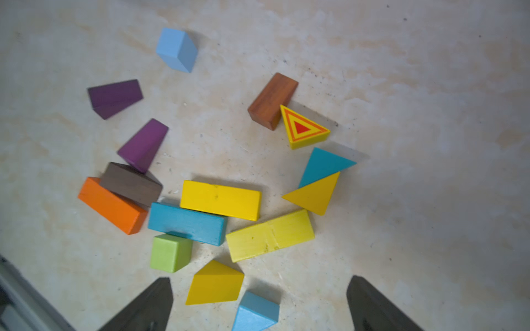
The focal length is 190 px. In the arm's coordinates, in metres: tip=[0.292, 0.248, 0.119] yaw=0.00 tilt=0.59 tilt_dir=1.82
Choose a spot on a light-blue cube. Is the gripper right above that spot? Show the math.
Light-blue cube: at (175, 48)
Where the gripper would land: (278, 240)
Error right in the image: about -0.112 m
Error up in the image: about 0.195 m
Image right, in the arm's axes = (cos(yaw), sin(yaw)) = (cos(0.00), sin(0.00)) = (1.000, 0.000)
Image up, in the arm's axes = (-sin(yaw), cos(yaw)) = (0.000, 1.000)
Move = error right * image right + error up * image up = -0.112 * (1.000, 0.000) + 0.195 * (0.000, 1.000) = (-0.112, 0.195) m
Goal = tip + move = (0.292, 0.248) + (-0.112, 0.195) = (0.180, 0.443) m
Distance to move = sqrt((-0.112)^2 + 0.195^2) = 0.225 m
Lined up (within 0.02 m)? 0.225 >= 0.02, so no
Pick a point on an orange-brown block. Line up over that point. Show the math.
Orange-brown block: at (126, 215)
Where the gripper would land: (278, 240)
Error right in the image: about -0.180 m
Error up in the image: about 0.020 m
Image right, in the arm's axes = (cos(yaw), sin(yaw)) = (cos(0.00), sin(0.00)) = (1.000, 0.000)
Image up, in the arm's axes = (-sin(yaw), cos(yaw)) = (0.000, 1.000)
Move = error right * image right + error up * image up = -0.180 * (1.000, 0.000) + 0.020 * (0.000, 1.000) = (-0.180, 0.020) m
Goal = tip + move = (0.292, 0.248) + (-0.180, 0.020) = (0.112, 0.268) m
Distance to move = sqrt((-0.180)^2 + 0.020^2) = 0.181 m
Lined up to begin with (within 0.02 m)? 0.181 >= 0.02, so no
